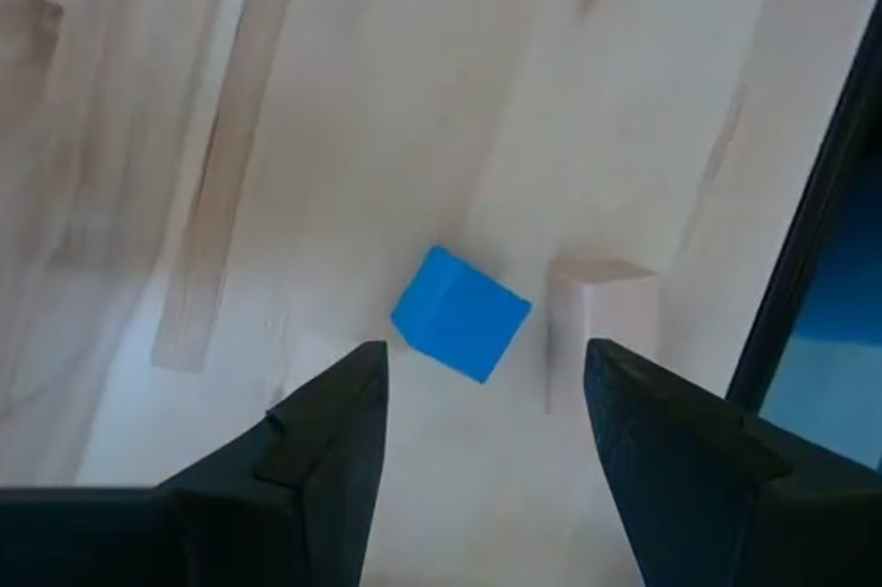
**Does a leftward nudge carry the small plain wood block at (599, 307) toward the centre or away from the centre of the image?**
toward the centre

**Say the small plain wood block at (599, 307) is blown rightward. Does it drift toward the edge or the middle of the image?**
the edge

